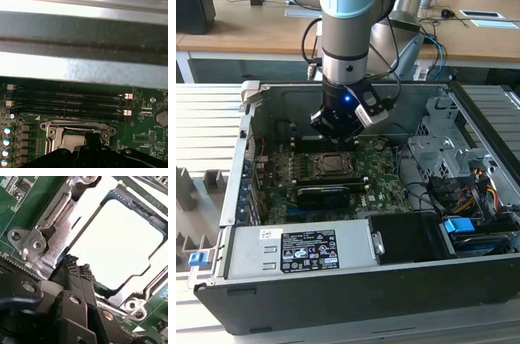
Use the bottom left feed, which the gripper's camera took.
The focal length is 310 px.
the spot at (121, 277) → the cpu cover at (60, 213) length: 0.05m
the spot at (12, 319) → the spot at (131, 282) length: 0.10m
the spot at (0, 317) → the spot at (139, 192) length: 0.10m
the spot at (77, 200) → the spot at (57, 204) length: 0.01m
